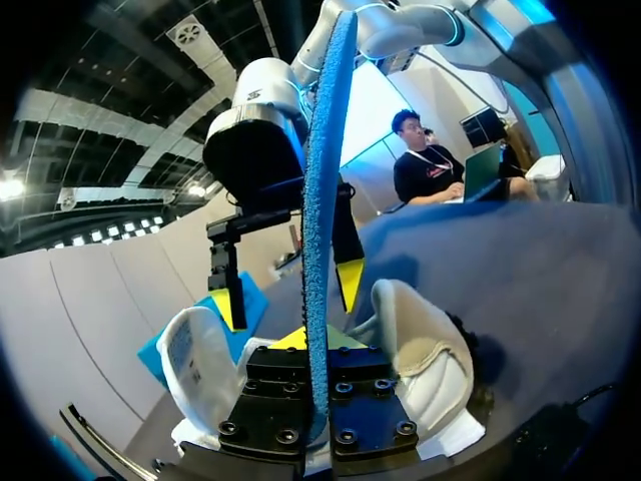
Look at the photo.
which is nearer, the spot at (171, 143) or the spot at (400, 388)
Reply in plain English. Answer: The nearer one is the spot at (400, 388).
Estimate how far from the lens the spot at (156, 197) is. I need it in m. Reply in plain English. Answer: It's about 5.607 meters away.
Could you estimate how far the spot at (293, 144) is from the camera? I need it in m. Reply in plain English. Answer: That's 0.150 meters.
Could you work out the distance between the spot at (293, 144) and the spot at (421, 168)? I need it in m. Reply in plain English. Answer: About 1.262 meters apart.
